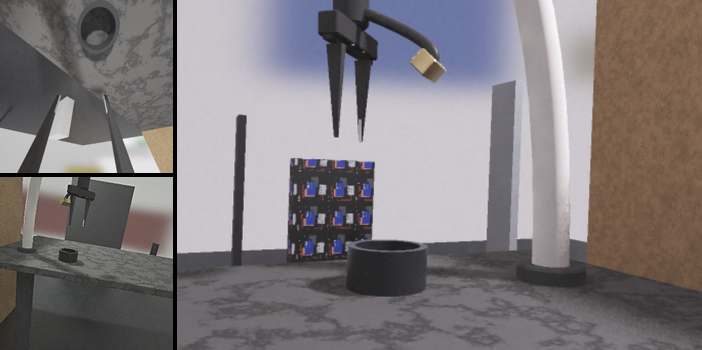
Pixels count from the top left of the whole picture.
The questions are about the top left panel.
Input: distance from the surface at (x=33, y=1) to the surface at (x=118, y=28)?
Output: 19.9cm.
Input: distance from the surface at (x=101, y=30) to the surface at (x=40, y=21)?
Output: 16.0cm.
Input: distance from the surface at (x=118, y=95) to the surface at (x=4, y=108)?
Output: 266.2cm.
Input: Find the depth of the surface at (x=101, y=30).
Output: 20.1cm.
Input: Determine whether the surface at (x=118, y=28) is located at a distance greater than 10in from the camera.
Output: No.
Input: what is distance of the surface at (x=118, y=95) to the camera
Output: 38.2cm.
